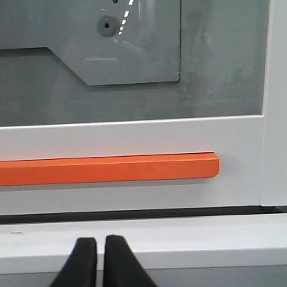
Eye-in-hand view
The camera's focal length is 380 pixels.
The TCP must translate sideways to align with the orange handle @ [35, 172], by 3 inches to the left.
